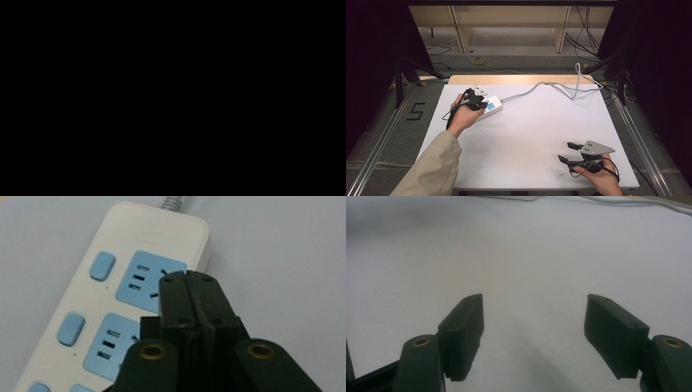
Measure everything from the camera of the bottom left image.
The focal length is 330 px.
1. Depth to the power strip at (119,322), please. Measure in cm. Reply in plain English.
The estimated depth of the power strip at (119,322) from the camera is 18.5 cm.
2. what's the real distance the power strip at (119,322) to the rocker switch at (101,265)
Measure in cm. Reply in plain English.
The actual distance between the power strip at (119,322) and the rocker switch at (101,265) is close to 3.8 cm.
3. Measure the surface at (322,386) to the surface at (9,285), straight line. Measure in cm. Reply in plain English.
As the crow flies, the surface at (322,386) to the surface at (9,285) is 22.1 cm.
